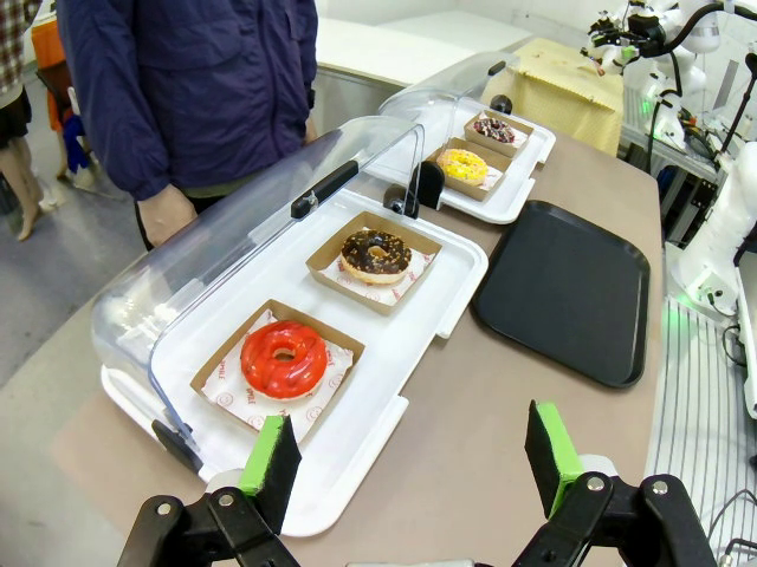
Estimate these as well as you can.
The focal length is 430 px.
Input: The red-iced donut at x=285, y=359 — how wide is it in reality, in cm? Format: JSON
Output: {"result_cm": 9.0}
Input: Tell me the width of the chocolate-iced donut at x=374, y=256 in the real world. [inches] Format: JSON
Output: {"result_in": 3.5}
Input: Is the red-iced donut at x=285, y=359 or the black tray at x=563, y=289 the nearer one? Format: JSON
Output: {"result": "red-iced donut"}
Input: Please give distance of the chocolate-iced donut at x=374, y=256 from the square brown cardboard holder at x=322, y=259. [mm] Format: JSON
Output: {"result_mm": 69}
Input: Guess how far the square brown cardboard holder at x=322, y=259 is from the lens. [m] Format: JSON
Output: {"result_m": 0.560}
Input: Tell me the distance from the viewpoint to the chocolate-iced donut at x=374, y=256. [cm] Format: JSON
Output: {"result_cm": 55.9}
